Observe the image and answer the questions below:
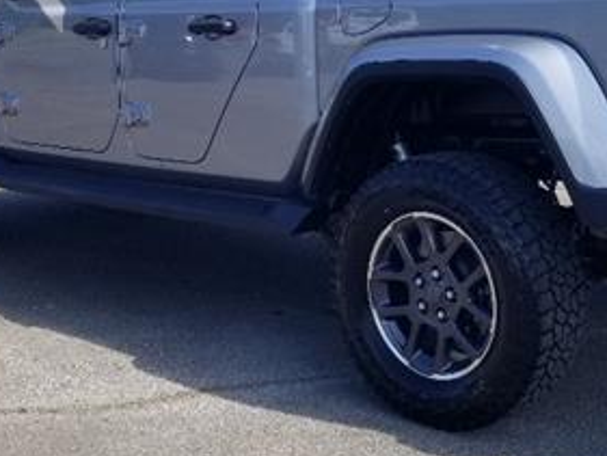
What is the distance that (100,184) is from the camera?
5.18 metres

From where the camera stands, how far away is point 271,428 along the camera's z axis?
3888 mm

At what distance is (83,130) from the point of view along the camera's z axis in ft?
17.3

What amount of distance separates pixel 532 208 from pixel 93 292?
9.39 feet

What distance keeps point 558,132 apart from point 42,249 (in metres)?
4.12

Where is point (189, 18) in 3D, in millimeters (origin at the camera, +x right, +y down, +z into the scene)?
(-456, -840, 4548)

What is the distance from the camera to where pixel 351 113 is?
13.0ft

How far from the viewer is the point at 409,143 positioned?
4.25 meters

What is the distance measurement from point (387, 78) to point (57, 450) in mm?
1621

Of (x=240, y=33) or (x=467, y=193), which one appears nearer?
(x=467, y=193)

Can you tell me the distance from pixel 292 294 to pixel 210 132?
121cm

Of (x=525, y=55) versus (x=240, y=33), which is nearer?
(x=525, y=55)

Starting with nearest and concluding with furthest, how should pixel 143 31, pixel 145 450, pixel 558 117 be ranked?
pixel 558 117 → pixel 145 450 → pixel 143 31

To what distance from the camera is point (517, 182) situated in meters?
3.59

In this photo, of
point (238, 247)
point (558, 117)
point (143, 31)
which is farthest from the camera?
point (238, 247)

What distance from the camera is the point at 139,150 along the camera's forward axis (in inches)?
195

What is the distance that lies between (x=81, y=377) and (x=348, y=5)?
1785 millimetres

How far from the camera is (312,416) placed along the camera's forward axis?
397cm

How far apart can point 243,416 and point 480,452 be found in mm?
895

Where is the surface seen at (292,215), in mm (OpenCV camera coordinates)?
(-38, -50, 4228)

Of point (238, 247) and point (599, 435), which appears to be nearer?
point (599, 435)

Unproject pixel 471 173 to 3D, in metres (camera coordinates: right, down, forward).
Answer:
(0.54, -0.17, 3.58)

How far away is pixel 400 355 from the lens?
12.6 feet
